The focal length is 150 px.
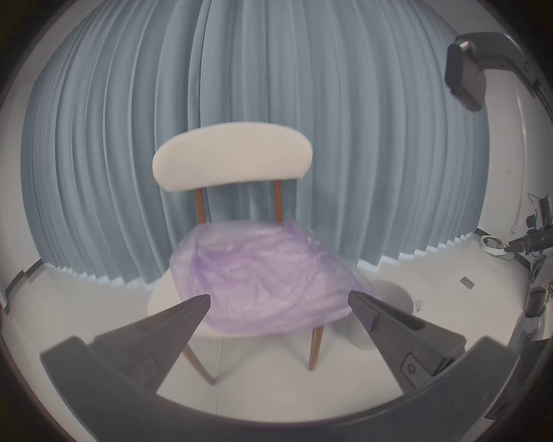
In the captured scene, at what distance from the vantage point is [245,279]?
28.8 centimetres

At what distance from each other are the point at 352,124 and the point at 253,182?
55.9 centimetres

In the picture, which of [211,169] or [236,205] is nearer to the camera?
[211,169]

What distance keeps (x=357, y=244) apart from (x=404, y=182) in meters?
0.50

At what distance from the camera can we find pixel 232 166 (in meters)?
0.42

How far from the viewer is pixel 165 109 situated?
0.41m

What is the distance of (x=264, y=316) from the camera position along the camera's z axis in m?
0.21

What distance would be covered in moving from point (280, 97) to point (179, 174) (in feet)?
1.69

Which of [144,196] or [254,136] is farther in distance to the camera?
[144,196]

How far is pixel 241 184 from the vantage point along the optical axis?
0.60 metres

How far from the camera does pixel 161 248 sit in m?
0.66

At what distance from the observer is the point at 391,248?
0.89 m

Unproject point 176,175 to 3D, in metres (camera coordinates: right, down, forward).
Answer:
(-0.300, -0.139, 0.386)

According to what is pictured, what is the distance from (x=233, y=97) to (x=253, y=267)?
64.2 cm

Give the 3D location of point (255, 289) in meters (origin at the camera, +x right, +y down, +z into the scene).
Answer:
(-0.039, 0.128, 0.266)

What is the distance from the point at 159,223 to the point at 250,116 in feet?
2.10

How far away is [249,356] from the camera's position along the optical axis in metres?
0.46

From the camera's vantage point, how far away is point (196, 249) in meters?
0.33

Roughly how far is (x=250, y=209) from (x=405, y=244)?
113.7 centimetres

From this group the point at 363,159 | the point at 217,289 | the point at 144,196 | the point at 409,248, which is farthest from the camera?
the point at 409,248

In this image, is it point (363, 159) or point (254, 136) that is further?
point (363, 159)

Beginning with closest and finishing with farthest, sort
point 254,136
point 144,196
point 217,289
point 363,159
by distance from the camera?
point 217,289
point 254,136
point 144,196
point 363,159

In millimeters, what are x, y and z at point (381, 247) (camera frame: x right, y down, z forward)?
(656, 164, 808)
